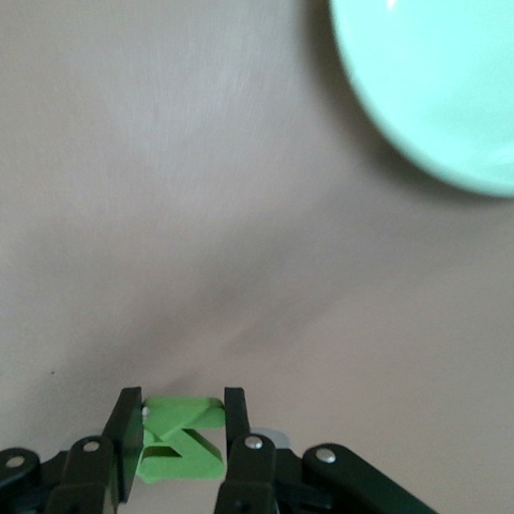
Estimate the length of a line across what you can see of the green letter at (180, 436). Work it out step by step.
Real size: about 3.1 cm
Edge pixels: (180, 397), (180, 479)
Size in pixels = 479 - 397 = 82 px
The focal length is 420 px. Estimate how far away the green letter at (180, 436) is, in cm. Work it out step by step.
Depth = focal length * real size / size in pixels = 420 * 3.1 / 82 = 15.9 cm
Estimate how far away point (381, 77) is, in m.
0.196
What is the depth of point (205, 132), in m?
0.202
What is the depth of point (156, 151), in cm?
20.1
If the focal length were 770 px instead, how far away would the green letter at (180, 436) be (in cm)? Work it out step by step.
Depth = focal length * real size / size in pixels = 770 * 3.1 / 82 = 29.1 cm
